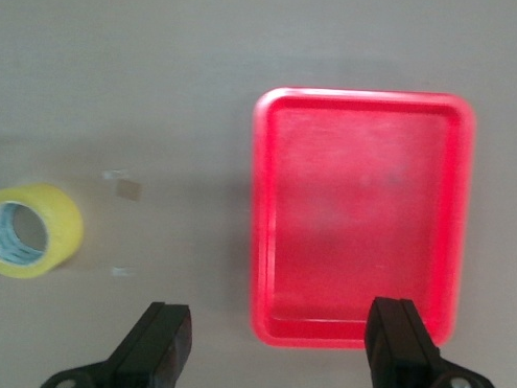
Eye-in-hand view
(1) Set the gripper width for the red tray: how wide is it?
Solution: 26.5cm
